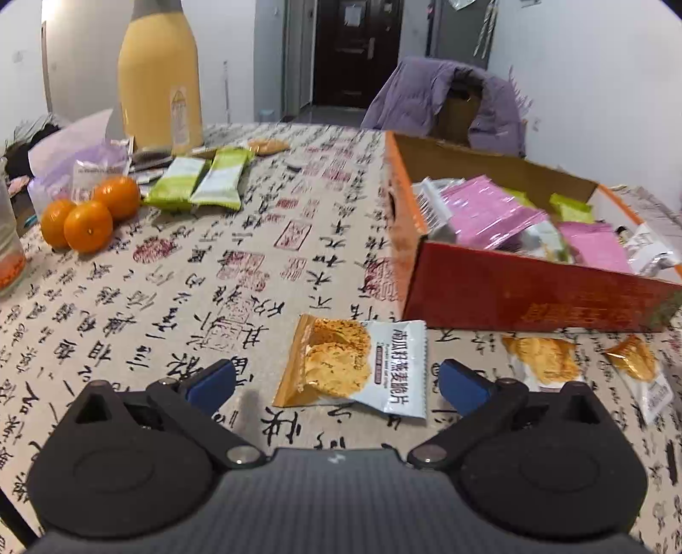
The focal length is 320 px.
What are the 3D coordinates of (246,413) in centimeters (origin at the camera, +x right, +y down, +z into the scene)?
(-4.9, 6.9, 15.6)

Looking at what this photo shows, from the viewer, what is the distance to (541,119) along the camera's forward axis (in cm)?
140.8

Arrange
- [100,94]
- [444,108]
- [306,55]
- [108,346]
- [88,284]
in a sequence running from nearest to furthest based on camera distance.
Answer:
[108,346] → [88,284] → [444,108] → [100,94] → [306,55]

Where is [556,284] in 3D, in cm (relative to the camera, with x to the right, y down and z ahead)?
(14.2, 0.0, 17.1)

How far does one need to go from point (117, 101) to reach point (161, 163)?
3.09 m

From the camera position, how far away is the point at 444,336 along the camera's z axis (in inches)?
8.08

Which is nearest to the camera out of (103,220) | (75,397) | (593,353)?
(75,397)

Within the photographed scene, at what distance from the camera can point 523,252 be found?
7.91 inches

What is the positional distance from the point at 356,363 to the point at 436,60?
1198 millimetres

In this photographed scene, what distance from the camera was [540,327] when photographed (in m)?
0.20

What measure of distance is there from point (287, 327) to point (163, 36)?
46.1cm

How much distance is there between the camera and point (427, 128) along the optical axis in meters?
1.01

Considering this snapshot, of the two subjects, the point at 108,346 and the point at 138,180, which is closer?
the point at 108,346

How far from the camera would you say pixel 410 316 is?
20.3cm

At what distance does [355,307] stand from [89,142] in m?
0.40

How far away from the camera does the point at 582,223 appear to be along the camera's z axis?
0.23m

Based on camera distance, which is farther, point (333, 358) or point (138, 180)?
point (138, 180)

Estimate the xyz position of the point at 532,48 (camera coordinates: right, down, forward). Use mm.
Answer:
(1279, -1544, 1355)

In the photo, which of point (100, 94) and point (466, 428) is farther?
point (100, 94)

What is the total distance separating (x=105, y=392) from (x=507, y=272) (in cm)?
19.7

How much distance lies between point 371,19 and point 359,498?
488.3 cm

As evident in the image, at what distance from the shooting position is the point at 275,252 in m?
0.26

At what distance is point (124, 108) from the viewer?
360mm
